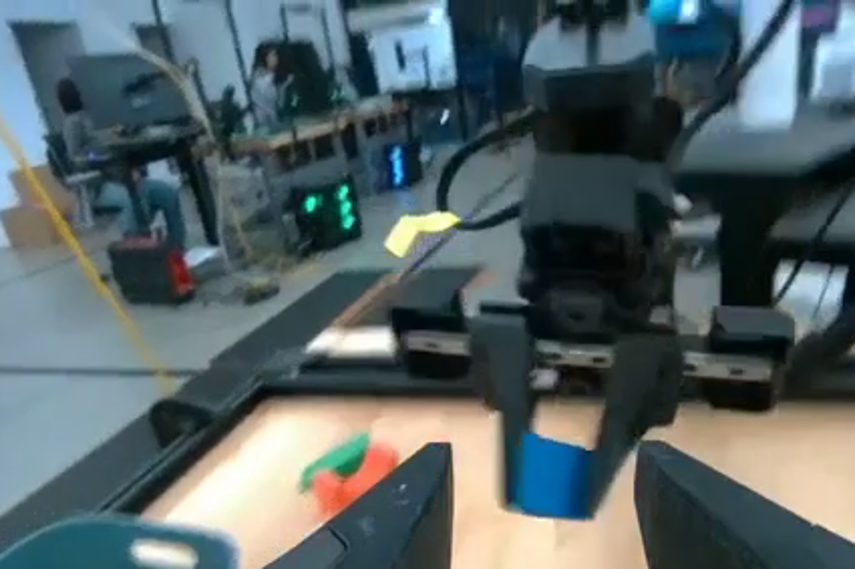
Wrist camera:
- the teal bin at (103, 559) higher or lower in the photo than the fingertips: lower
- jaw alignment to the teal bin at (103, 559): left: 0.228 m, then down: 0.177 m
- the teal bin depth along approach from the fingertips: 0.217 m
